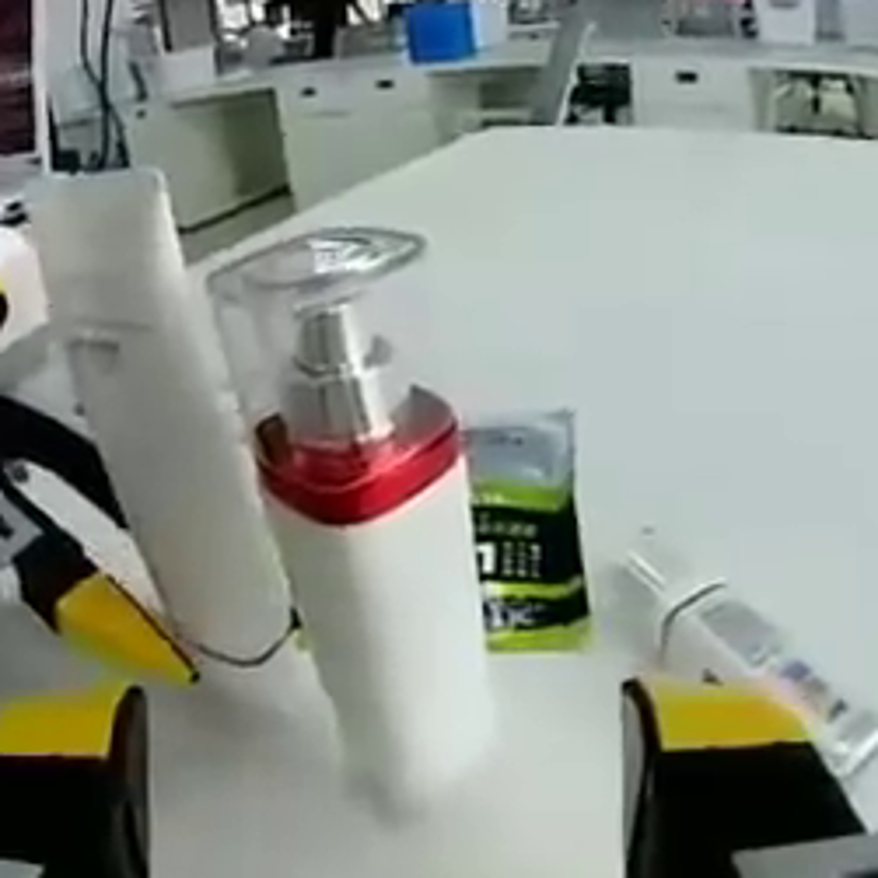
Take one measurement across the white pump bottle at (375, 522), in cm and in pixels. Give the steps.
Actual size ≈ 4.3 cm
Edge pixels: (275, 536), (469, 509)
Size in pixels = sqrt((469 - 275)^2 + (536 - 509)^2) = 196 px
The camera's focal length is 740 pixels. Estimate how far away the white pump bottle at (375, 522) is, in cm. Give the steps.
Depth = focal length * actual size / size in pixels = 740 * 4.3 / 196 = 16.2 cm
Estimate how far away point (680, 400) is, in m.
0.376
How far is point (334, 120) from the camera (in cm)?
286.9
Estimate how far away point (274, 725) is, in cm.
23.3
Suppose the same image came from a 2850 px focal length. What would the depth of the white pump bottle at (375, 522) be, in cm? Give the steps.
Depth = focal length * actual size / size in pixels = 2850 * 4.3 / 196 = 62.5 cm
